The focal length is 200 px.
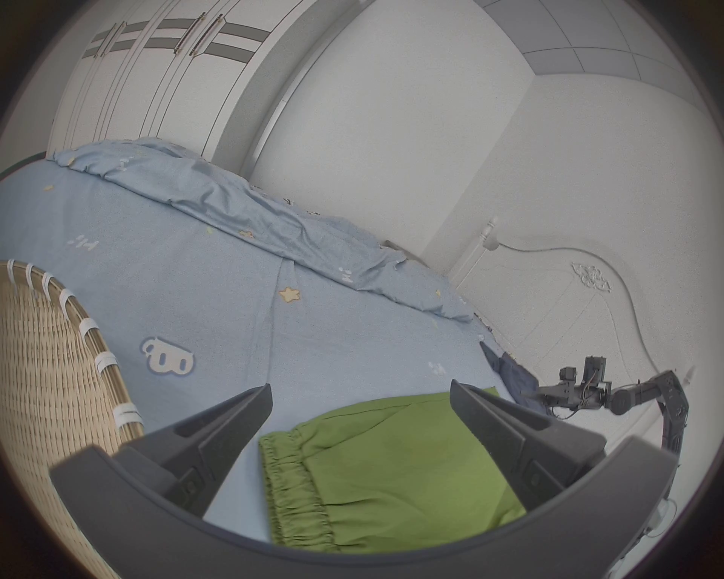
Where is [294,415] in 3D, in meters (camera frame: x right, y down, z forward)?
(-0.060, 0.112, 0.150)

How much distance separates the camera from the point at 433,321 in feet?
1.869

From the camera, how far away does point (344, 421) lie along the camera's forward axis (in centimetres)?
15.8

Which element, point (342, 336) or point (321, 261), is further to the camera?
point (321, 261)

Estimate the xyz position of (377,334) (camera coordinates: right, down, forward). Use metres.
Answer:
(0.027, 0.079, 0.341)

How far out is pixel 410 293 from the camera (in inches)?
22.26

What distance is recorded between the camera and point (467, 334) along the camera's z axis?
66.1 cm

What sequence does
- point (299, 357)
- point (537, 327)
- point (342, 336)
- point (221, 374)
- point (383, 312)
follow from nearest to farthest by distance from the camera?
point (221, 374)
point (299, 357)
point (342, 336)
point (383, 312)
point (537, 327)

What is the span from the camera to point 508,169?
1121 millimetres

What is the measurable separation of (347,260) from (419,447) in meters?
0.393

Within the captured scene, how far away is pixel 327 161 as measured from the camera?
118.1 cm

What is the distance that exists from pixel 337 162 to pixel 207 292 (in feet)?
4.368

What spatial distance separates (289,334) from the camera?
22.9 centimetres

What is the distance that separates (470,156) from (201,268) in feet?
6.425

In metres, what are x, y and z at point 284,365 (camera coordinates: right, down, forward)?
(-0.081, 0.079, 0.190)

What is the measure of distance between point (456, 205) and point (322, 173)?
1157mm

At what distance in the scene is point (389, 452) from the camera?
0.145 meters

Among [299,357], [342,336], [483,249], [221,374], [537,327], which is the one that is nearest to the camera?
[221,374]

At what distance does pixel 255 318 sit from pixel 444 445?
268mm

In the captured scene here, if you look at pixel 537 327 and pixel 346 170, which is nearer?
pixel 537 327

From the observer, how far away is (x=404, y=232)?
63.33 inches

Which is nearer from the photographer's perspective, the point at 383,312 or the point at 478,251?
the point at 383,312

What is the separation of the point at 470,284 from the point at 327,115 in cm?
144.9
